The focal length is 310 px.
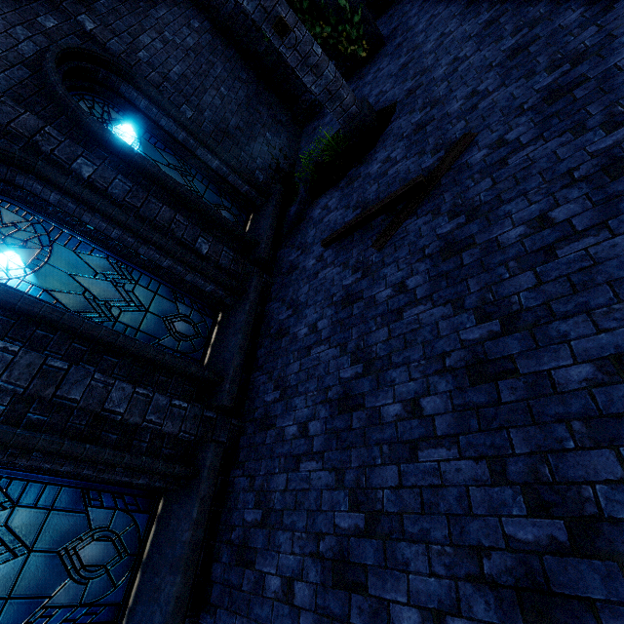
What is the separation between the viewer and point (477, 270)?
10.5 ft

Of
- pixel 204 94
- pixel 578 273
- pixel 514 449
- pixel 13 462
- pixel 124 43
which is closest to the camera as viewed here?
pixel 514 449

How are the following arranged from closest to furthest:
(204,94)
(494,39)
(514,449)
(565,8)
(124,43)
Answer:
(514,449)
(565,8)
(494,39)
(124,43)
(204,94)

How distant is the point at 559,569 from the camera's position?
183 centimetres

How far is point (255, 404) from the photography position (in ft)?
16.0

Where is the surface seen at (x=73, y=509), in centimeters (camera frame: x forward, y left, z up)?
(348, 266, -220)

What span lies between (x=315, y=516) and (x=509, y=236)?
343cm

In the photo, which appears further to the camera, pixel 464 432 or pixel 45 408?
pixel 45 408

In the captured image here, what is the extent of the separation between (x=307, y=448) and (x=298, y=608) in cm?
138

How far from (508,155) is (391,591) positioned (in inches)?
176

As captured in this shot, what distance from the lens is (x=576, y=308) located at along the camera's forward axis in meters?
2.40

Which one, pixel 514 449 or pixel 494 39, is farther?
pixel 494 39

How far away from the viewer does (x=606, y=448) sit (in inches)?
75.9

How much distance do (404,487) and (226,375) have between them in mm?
2932

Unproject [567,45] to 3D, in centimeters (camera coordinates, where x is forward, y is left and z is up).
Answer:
(378, -310, 323)

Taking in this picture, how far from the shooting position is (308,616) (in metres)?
2.74

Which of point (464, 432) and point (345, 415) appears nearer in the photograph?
point (464, 432)

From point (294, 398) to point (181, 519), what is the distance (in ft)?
6.29

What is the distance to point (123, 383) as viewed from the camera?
388 cm

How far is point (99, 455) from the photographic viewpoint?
3.28 meters

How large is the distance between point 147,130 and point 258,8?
299 centimetres

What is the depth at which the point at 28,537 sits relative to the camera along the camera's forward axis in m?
3.17

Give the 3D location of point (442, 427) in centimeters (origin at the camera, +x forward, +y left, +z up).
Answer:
(269, -112, -100)
